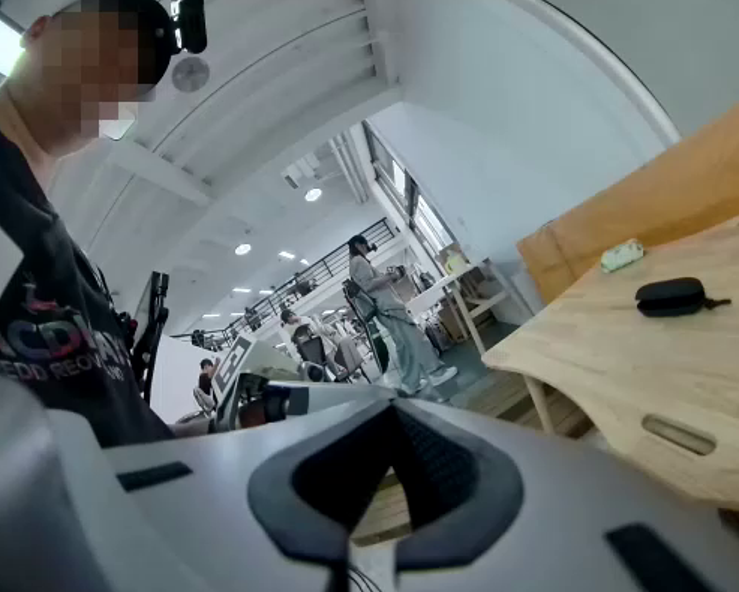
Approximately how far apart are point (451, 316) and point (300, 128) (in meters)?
2.439

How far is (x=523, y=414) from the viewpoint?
1064 millimetres

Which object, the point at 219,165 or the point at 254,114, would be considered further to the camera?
the point at 219,165

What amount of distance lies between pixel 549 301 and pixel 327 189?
195.90 inches

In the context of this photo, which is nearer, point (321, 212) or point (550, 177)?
point (550, 177)

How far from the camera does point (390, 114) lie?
204.1 cm

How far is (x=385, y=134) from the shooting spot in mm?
2541

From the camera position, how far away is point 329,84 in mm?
1424

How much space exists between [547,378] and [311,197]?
17.772 ft

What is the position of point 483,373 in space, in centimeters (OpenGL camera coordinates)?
(90.7, -63.9, -164.1)

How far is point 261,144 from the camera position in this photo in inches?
63.88

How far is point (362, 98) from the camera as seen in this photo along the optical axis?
1.516 m

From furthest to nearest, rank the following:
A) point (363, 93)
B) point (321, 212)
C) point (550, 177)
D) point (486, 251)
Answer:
point (321, 212) > point (486, 251) > point (363, 93) > point (550, 177)

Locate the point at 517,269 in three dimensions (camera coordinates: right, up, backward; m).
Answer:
(1.250, 0.222, -1.667)

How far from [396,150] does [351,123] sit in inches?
45.28

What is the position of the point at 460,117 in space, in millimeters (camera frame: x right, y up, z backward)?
(588, 1189, -1180)

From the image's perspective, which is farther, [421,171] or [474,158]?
[421,171]

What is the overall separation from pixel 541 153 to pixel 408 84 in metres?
1.292

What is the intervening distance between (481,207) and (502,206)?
28.5 centimetres

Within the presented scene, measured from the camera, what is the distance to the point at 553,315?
2.088 ft

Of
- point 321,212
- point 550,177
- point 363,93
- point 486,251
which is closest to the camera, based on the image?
point 550,177

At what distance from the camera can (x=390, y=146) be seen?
2682 millimetres

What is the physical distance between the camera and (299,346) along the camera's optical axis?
2080 millimetres
